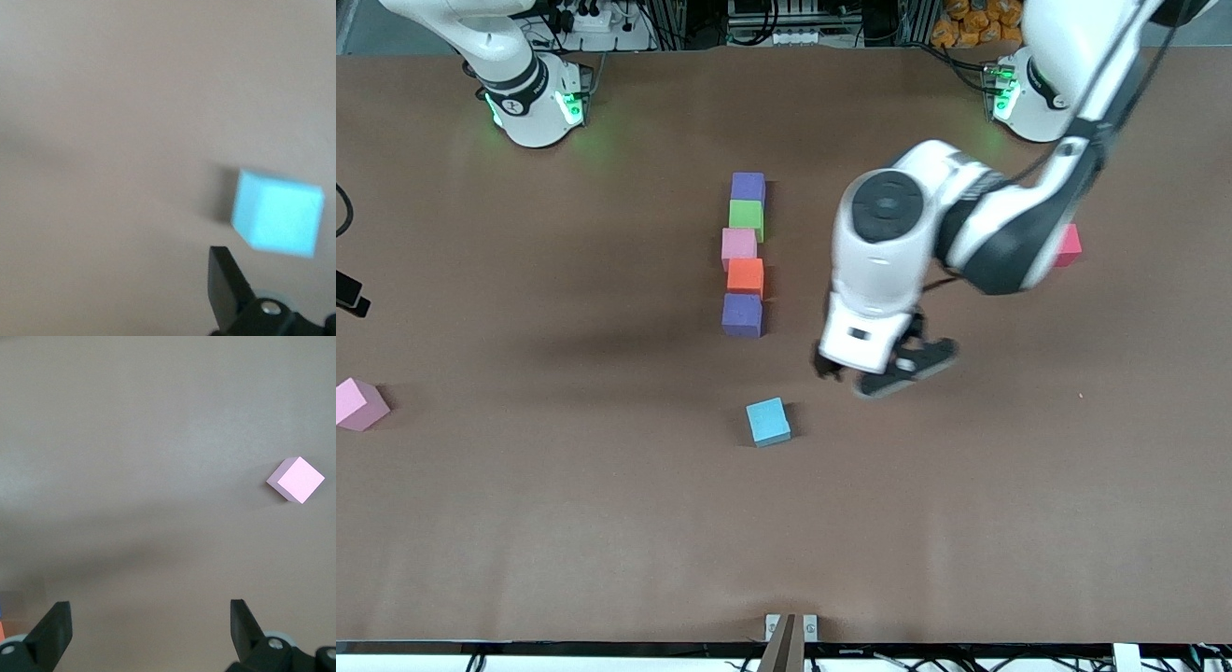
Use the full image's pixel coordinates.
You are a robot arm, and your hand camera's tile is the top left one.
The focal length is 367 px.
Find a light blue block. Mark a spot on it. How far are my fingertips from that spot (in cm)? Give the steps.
Where the fingertips would meet: pixel (101, 264), depth: about 16.4 cm
Light blue block: pixel (279, 213), depth: about 33.7 cm
Ahead = object depth - fingertip depth = 33.7 - 16.4 = 17.3 cm
Right of the fingertips: about 15.4 cm
Down from the fingertips: about 1.9 cm
Straight-line distance = sqrt(ahead^2 + right^2 + down^2) = sqrt(17.3^2 + 15.4^2 + 1.9^2) = 23.2 cm
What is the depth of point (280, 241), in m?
0.338
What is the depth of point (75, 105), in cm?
39.4
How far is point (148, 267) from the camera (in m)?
0.397
